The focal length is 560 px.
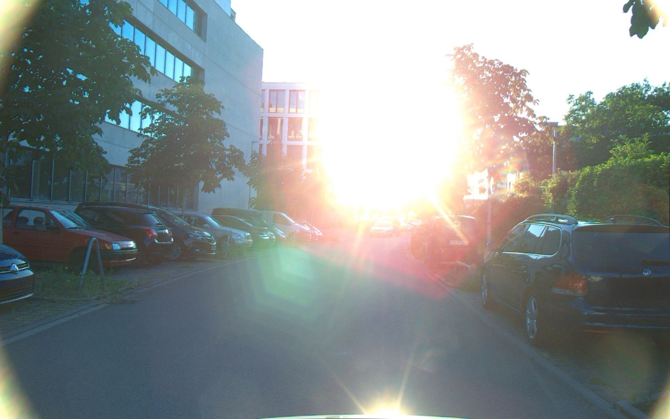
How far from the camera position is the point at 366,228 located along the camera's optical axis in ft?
236

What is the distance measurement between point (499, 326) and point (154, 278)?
26.2 feet

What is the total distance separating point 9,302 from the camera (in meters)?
7.80

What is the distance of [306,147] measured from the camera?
72670mm

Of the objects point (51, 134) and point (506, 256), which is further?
point (51, 134)

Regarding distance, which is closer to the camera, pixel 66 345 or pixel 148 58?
pixel 66 345

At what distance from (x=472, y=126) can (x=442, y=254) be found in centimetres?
516

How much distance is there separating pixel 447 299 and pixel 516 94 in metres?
4.85

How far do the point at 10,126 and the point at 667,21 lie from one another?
9.83m

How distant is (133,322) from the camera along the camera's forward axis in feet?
25.7

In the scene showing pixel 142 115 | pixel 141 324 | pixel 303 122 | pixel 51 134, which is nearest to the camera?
pixel 141 324

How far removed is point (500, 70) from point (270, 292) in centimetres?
655

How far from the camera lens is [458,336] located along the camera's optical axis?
722cm

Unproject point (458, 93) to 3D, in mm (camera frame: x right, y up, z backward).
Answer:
(2665, 2430, -12754)

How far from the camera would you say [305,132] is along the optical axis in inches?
2861

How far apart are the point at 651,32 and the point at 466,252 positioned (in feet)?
40.8

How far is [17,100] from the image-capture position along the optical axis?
9.33 meters

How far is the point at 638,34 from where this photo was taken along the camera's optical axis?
156 inches

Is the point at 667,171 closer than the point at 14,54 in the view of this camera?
No

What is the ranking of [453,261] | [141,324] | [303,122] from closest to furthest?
[141,324], [453,261], [303,122]

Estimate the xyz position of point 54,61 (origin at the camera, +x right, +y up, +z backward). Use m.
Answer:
(-4.99, 2.40, -9.86)

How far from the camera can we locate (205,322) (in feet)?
25.6

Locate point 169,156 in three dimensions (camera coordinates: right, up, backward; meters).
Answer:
(-6.05, 1.66, -19.96)
